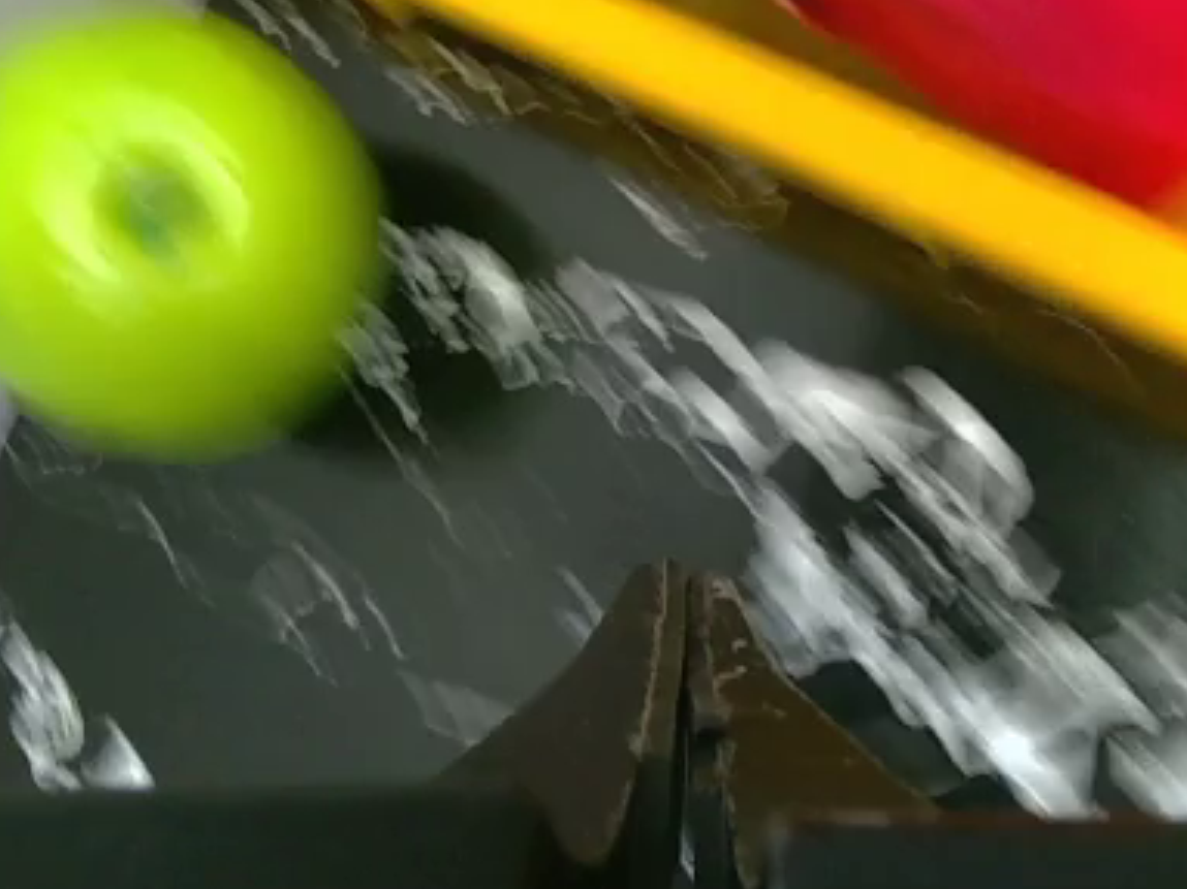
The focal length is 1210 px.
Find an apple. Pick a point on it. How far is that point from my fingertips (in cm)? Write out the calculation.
Where the fingertips would meet: pixel (689, 608), depth ≈ 14.9 cm
Apple: pixel (153, 205), depth ≈ 20.7 cm
Ahead = object depth - fingertip depth = 20.7 - 14.9 = 5.8 cm
Right of the fingertips ≈ -9.3 cm
Down from the fingertips ≈ -6.2 cm
Total distance = sqrt(ahead^2 + right^2 + down^2) = sqrt(5.8^2 + (-9.3)^2 + (-6.2)^2) = 12.6 cm
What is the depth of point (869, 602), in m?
0.23
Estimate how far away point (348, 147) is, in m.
0.23
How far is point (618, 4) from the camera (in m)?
0.18
